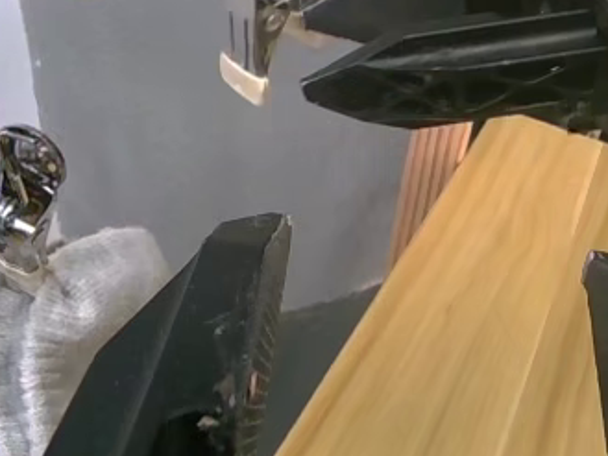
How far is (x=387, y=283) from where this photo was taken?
0.497 m

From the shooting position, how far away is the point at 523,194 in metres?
0.570

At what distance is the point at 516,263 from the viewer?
0.505m

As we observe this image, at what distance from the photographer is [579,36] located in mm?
157

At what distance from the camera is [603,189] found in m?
0.563

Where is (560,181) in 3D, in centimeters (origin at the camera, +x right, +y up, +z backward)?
(21.1, 3.8, -57.8)

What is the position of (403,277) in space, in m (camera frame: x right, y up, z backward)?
(0.069, -0.034, -0.501)

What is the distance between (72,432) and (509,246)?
0.486 m

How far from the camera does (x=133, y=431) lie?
63mm

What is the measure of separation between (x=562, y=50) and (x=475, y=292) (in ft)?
1.126

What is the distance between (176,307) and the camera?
0.251ft

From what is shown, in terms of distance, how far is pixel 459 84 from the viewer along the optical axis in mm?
159

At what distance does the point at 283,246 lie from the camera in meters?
0.095

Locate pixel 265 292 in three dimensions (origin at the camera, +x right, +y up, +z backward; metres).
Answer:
(-0.004, -0.007, -0.082)
